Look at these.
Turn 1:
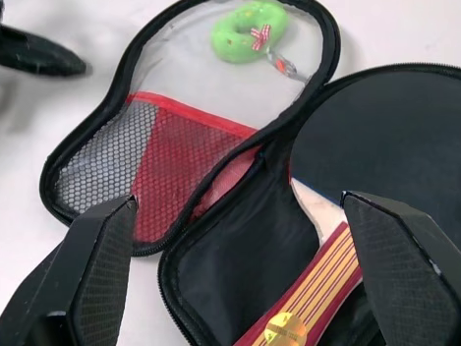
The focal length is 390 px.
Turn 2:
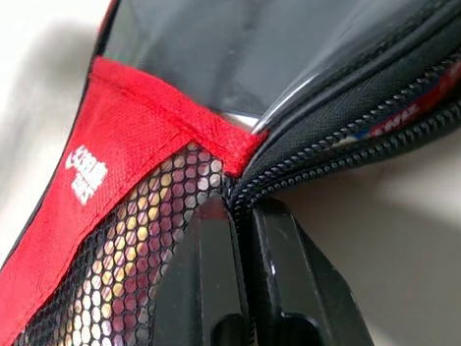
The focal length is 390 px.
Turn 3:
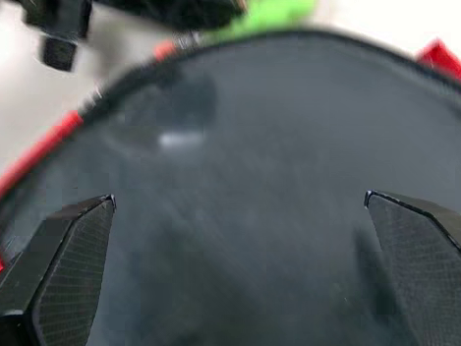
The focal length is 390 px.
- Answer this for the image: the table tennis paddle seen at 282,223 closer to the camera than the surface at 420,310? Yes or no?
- no
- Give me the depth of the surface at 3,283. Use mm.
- 62 millimetres
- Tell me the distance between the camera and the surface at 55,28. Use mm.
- 153 millimetres
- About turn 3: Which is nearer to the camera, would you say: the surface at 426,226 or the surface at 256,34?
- the surface at 426,226
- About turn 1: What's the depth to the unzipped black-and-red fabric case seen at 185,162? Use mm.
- 271 millimetres
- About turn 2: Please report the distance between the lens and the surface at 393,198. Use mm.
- 99 millimetres
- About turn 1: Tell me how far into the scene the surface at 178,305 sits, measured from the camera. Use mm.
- 211 millimetres
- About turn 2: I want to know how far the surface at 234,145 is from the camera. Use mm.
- 92 millimetres
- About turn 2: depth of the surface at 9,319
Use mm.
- 145 millimetres
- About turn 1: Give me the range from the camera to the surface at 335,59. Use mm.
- 297 millimetres
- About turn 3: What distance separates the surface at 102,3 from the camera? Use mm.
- 169 millimetres
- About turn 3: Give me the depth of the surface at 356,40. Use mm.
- 193 millimetres
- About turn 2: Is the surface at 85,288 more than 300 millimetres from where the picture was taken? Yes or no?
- no
